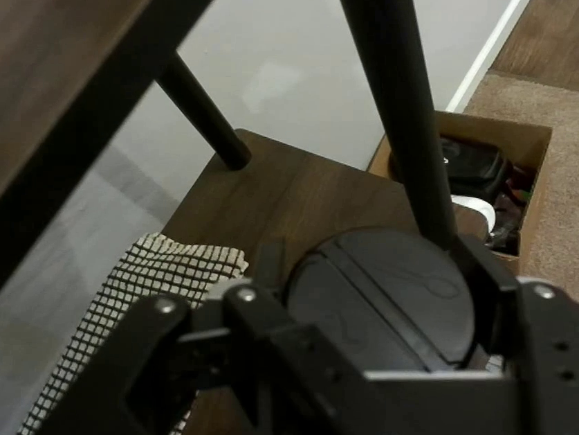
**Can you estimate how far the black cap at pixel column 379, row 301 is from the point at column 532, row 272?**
Approximately 116.7cm.

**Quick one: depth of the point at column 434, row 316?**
Around 14.3cm.

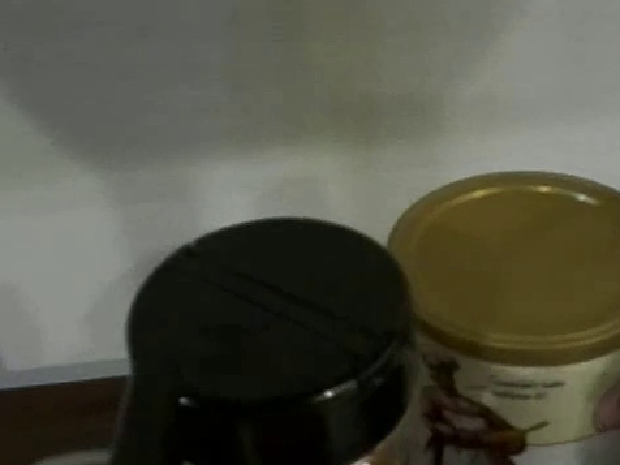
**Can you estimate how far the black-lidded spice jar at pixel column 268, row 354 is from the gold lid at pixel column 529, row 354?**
Approximately 7.5cm.

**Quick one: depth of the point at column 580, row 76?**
Around 42.9cm.

